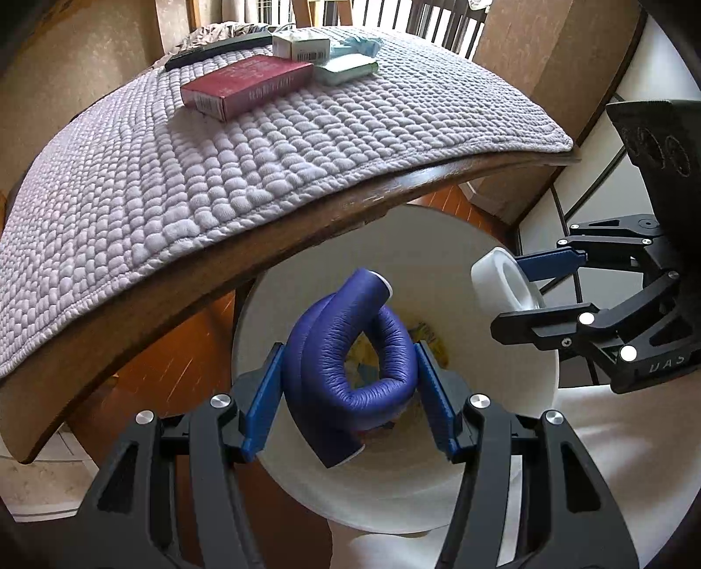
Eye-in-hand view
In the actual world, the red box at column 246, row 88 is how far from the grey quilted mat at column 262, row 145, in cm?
around 4.7 cm
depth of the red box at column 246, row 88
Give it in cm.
around 11.8 cm
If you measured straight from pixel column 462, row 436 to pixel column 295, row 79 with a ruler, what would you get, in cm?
around 20.6 cm
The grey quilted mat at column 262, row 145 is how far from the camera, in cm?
around 11.8 cm
